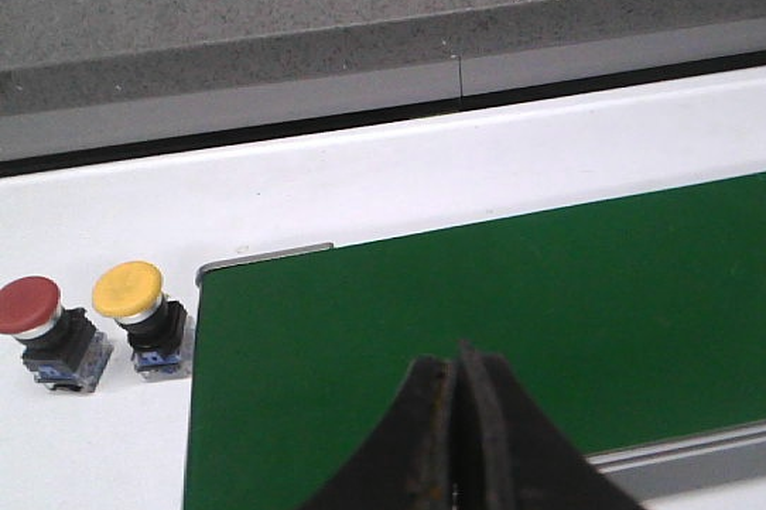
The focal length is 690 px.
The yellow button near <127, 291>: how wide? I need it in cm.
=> 3.7 centimeters.
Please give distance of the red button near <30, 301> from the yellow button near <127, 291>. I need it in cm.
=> 5.3 centimeters.
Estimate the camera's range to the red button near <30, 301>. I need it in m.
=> 0.383 meters.
